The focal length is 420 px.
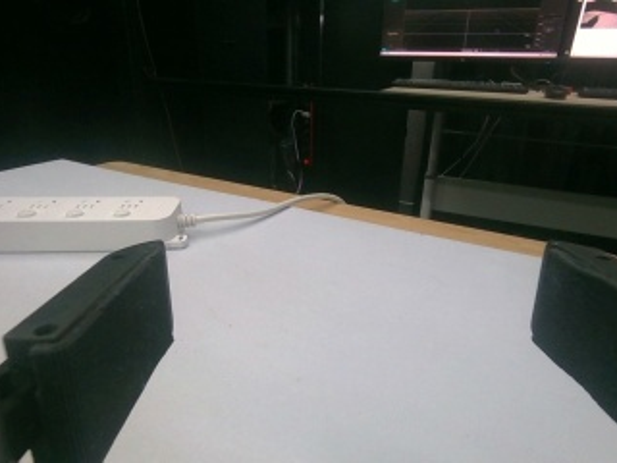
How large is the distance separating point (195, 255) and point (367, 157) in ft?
6.123

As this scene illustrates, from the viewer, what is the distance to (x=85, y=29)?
134.8cm

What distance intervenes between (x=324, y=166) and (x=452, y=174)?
0.693 meters

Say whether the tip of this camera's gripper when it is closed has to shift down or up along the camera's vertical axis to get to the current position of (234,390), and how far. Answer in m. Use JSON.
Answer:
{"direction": "down", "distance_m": 0.080}

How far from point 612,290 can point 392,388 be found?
17.7cm

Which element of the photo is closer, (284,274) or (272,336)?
(272,336)

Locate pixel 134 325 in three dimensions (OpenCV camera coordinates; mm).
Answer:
(-32, 17, 76)

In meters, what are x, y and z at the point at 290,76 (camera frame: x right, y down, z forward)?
(-0.078, -0.659, 1.775)

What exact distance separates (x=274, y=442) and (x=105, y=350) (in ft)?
0.515

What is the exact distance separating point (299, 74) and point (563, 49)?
125.3cm

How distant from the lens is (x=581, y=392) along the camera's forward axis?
23.6cm

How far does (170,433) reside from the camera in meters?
0.201

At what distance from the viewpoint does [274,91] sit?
1.281 meters

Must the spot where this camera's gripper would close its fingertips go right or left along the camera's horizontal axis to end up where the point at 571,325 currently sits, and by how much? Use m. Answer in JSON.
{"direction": "right", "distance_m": 0.045}

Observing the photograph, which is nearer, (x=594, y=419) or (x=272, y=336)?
(x=594, y=419)

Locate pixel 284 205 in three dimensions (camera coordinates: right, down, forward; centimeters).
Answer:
(-2.9, -3.1, 50.1)

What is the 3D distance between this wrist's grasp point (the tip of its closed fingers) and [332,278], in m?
0.240

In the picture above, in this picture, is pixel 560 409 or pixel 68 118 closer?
pixel 560 409

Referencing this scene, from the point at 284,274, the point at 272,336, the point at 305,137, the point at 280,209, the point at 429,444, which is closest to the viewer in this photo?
the point at 429,444

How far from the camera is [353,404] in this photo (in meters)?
0.223

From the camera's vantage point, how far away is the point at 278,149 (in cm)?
213.6

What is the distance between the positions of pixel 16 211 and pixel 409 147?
1674mm

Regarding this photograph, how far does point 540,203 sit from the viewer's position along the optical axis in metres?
1.640

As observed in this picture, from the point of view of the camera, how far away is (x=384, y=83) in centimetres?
196.0

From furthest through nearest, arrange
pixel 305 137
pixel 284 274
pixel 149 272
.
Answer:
pixel 305 137, pixel 284 274, pixel 149 272

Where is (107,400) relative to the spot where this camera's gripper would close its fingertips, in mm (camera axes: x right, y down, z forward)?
(-40, 21, -46)

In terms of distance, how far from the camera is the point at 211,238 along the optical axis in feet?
1.378
